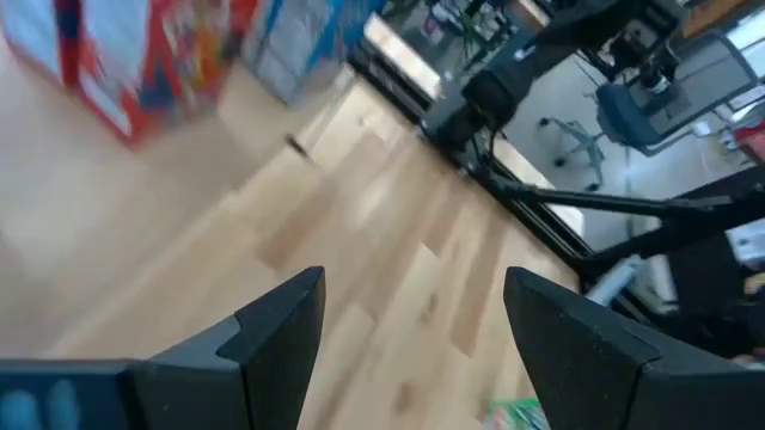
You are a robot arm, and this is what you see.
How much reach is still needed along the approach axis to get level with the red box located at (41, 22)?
Approximately 127 mm.
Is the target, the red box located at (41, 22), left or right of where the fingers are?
Left.
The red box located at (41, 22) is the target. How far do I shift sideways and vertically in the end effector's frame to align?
Left 190 mm, up 83 mm.
